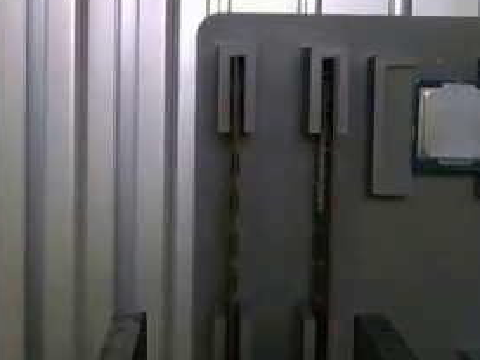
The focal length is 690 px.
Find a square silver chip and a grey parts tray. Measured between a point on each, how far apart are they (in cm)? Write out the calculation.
Square silver chip: pixel (456, 113), depth ≈ 27.6 cm
Grey parts tray: pixel (461, 255), depth ≈ 29.1 cm
Offset in the image plane ≈ 6.1 cm
Depth offset = 29.1 − 27.6 = 1.5 cm
Distance = √(offset in the image plane² + depth offset²) = √(6.1² + 1.5²) = 6.3 cm
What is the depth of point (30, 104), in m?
0.296
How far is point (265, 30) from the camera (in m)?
0.287
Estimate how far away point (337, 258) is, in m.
0.292
